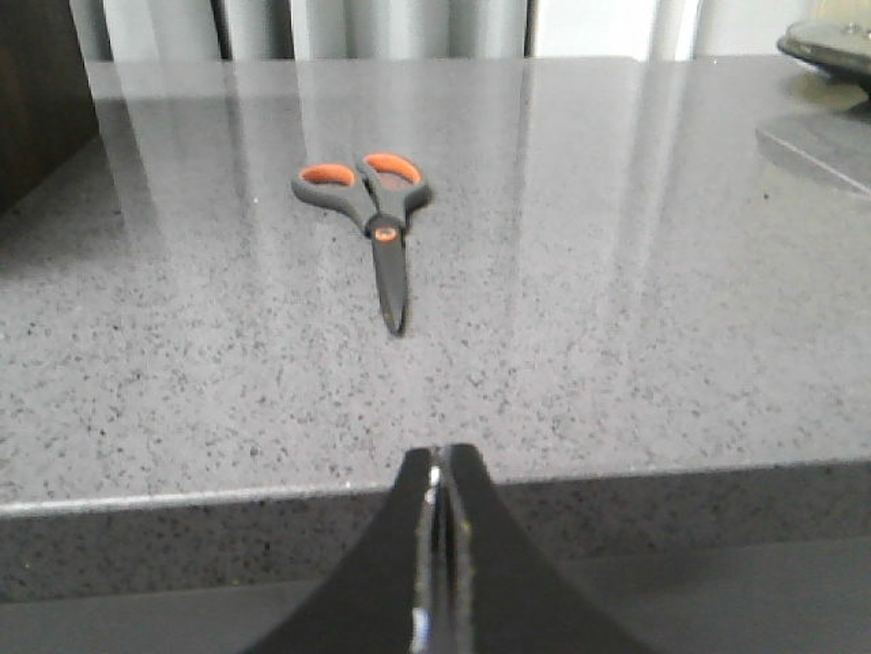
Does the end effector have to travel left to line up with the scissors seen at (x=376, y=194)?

Yes

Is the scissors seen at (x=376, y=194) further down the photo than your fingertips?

No

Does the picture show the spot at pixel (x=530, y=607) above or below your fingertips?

Below

